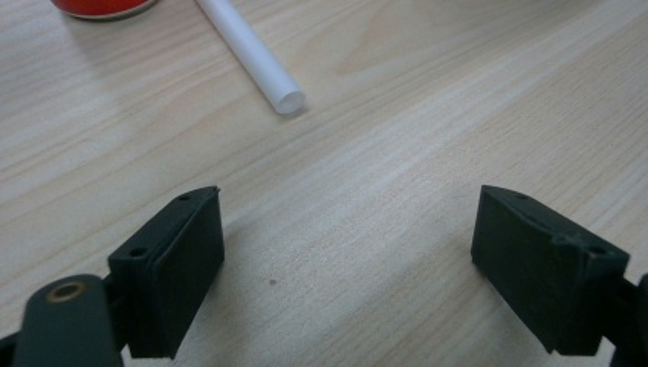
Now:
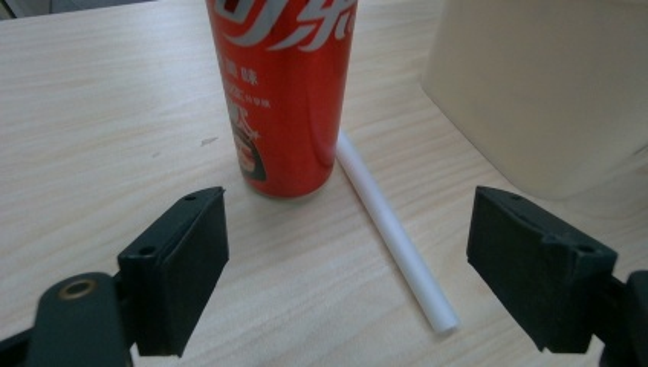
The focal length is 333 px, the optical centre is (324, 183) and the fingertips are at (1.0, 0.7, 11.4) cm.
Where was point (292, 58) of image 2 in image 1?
out of view
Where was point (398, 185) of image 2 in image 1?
out of view
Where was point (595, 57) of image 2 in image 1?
out of view
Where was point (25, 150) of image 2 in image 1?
out of view
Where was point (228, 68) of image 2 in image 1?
out of view
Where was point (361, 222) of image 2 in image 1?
[202, 31]
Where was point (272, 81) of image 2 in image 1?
out of view
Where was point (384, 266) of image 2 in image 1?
[225, 66]
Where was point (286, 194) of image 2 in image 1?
[107, 11]
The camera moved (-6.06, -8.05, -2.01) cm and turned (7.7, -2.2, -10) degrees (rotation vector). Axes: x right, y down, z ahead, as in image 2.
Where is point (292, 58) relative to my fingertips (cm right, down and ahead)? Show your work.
Same point in image 1: out of view, so can't triangulate
Depth ≈ 11.8 cm
Right of the camera = (x - centre x) × depth / focal length = (292 - 324) × 11.8 / 333 = -1.1 cm
Down from the camera = (y - centre y) × depth / focal length = (58 - 183) × 11.8 / 333 = -4.4 cm
From the fingertips = (right, down, depth) - fingertips = (-1.1, -4.4, 11.8) - (1.0, 0.7, 11.4) = (-2.1, -5.1, 0.4) cm
Between the fingers? no
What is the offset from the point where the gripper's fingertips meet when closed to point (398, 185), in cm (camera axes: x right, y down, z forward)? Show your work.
Same point in image 1: out of view, so can't triangulate
Depth ≈ 20.4 cm
Right of the camera = (x - centre x) × depth / focal length = (398 - 324) × 20.4 / 333 = 4.5 cm
Down from the camera = (y - centre y) × depth / focal length = (185 - 183) × 20.4 / 333 = 0.1 cm
From the fingertips = (right, down, depth) - fingertips = (4.5, 0.1, 20.4) - (1.0, 0.7, 11.4) = (3.5, -0.6, 9.0) cm
Between the fingers? no
